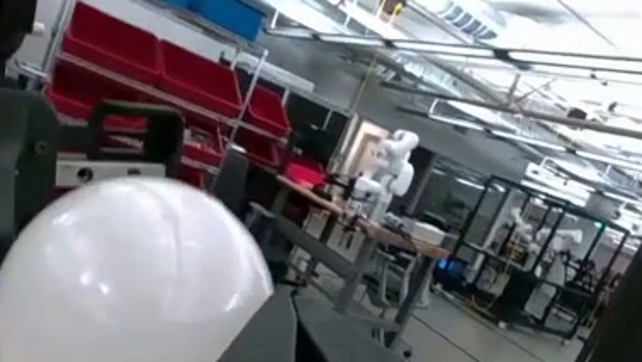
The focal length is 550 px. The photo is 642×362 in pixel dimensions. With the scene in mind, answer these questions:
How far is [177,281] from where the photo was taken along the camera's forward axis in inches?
3.71

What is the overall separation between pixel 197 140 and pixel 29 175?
3310 mm

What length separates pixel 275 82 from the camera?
5008mm

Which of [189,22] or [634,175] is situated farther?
[634,175]

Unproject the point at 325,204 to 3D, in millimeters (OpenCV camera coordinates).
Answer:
(14, 160, 3661)

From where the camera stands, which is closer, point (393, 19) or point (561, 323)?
point (393, 19)

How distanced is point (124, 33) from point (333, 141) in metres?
2.12

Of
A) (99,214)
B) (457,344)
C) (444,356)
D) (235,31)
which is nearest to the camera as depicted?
(99,214)

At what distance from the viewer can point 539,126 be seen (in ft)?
20.32

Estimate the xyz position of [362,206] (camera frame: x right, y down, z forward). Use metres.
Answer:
(0.239, 0.161, 3.435)

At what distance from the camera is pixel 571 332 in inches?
254.93

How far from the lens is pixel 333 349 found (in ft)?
0.26

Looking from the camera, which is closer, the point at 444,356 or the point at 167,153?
the point at 167,153

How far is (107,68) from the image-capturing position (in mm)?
2966

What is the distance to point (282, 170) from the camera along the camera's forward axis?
4189 mm

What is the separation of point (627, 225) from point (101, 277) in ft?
22.96

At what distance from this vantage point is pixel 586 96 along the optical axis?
231.65 inches

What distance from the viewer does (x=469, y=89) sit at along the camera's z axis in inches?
235.12

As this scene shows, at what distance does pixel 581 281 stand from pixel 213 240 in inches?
277.91

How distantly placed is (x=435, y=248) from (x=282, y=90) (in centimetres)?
210.1

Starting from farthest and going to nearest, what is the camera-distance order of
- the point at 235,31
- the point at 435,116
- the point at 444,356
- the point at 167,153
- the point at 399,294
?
the point at 435,116
the point at 444,356
the point at 399,294
the point at 235,31
the point at 167,153

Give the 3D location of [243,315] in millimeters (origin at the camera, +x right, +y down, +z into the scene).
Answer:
(-14, 24, 97)

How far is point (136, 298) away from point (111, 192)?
2.5cm
